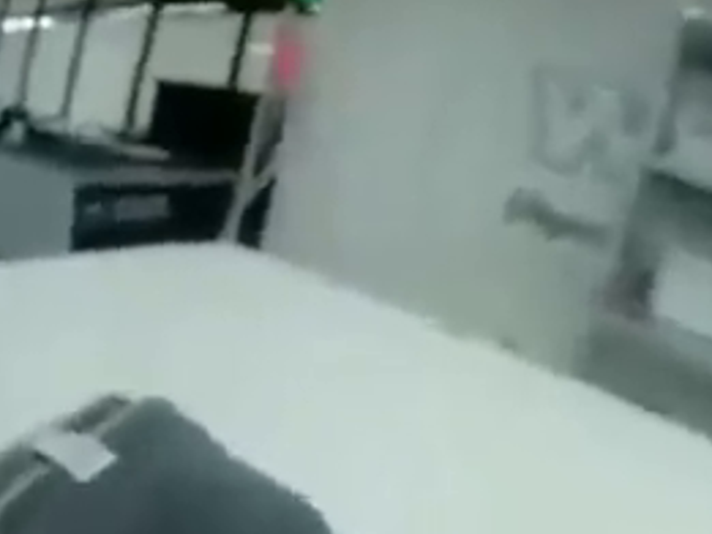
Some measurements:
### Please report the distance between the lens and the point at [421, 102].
266.9 cm

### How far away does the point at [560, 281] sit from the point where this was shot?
246.7 cm

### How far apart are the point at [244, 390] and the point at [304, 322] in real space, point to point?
26.3 cm

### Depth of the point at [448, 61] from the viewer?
259.6 cm

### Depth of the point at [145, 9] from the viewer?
411.3 cm

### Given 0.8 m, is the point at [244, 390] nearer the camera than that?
Yes

